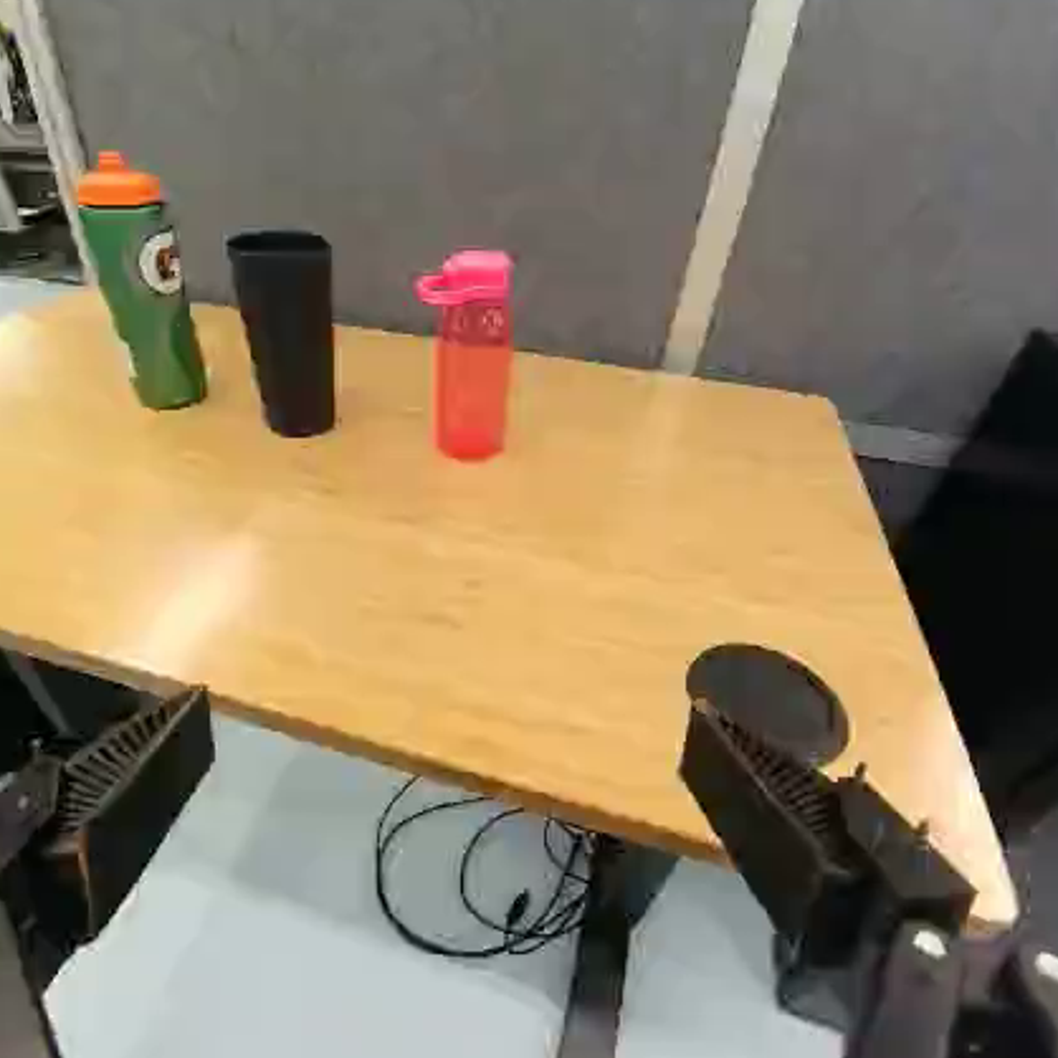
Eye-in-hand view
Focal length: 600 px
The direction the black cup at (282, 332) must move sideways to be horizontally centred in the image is right.
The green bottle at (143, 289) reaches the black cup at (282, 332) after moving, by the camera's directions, 13.9 centimetres to the right, 5.3 centimetres down and 3.1 centimetres back.
